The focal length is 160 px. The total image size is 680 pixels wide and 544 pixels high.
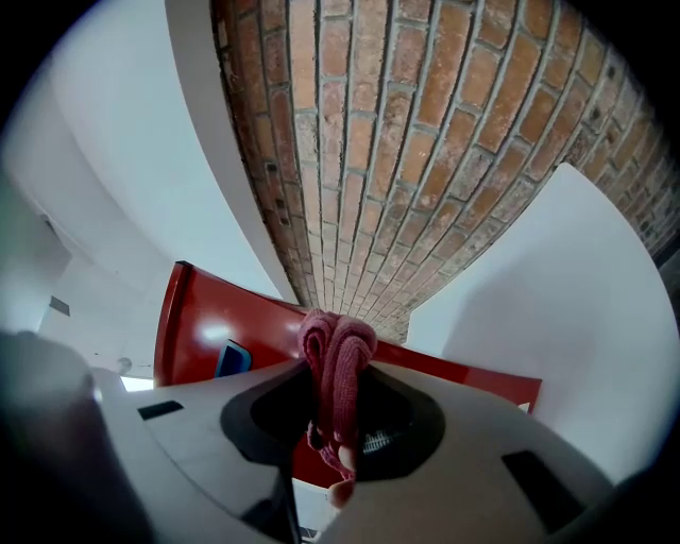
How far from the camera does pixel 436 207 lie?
325mm

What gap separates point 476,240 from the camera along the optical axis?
1.122ft

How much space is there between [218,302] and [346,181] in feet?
1.199

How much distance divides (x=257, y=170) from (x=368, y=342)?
20.71 inches

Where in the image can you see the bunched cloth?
[335,362]

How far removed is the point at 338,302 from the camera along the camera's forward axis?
41.47 inches

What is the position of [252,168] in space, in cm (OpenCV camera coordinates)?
(-25.0, -32.4, 38.6)

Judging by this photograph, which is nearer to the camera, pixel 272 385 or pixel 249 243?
pixel 272 385

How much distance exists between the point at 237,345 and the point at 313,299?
1032 millimetres

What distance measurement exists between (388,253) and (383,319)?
0.655 metres

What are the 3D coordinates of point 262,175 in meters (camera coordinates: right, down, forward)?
(-0.219, -0.303, 0.402)

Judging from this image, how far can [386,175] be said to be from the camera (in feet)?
1.019

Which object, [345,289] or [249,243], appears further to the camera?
[345,289]

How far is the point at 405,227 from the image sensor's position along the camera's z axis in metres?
0.409

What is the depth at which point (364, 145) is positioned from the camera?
269 millimetres

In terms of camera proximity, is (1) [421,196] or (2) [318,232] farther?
(2) [318,232]

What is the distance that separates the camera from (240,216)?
40.1 centimetres

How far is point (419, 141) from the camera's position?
22.7cm
